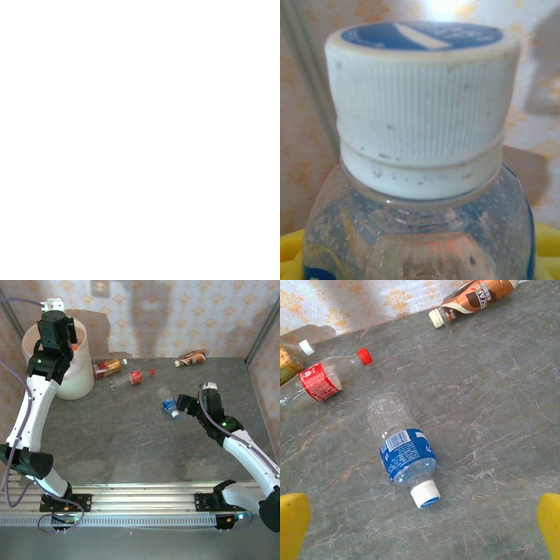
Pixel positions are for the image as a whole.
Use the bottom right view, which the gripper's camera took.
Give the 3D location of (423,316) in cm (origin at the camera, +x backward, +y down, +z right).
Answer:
(-48.5, -22.3, 0.8)

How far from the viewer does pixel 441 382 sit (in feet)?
1.266

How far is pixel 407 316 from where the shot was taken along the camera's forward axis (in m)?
0.500

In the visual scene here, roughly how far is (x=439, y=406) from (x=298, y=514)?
292mm

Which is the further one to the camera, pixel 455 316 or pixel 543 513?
pixel 455 316

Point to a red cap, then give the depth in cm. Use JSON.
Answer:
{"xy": [365, 356], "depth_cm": 41.2}

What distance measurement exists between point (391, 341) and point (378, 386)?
11.5cm

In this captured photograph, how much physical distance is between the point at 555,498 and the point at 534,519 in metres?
0.208

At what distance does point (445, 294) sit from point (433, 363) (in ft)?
0.565

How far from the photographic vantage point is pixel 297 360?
481mm

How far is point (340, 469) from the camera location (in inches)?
14.15

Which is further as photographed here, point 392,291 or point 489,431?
point 392,291

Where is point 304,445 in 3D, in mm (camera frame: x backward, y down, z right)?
(-403, 45, -204)

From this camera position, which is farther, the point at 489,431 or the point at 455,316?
the point at 455,316

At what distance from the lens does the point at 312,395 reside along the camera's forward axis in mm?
405

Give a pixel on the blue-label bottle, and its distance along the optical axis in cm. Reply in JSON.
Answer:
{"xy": [406, 459], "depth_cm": 26.7}

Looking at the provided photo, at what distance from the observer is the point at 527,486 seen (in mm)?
274

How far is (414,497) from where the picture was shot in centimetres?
26.6

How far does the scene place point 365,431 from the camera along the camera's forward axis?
380 millimetres
